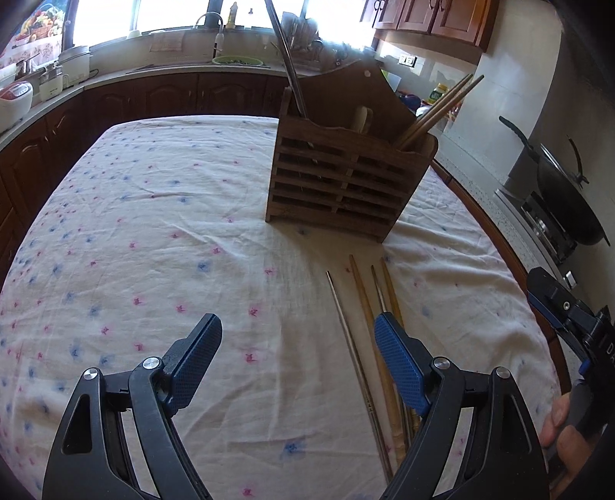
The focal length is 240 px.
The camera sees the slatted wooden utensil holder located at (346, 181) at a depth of 21cm.
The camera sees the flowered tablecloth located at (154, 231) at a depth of 21cm.
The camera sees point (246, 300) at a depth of 19cm.
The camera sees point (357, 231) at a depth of 27cm.
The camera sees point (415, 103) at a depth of 103cm.
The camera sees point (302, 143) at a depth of 19cm.
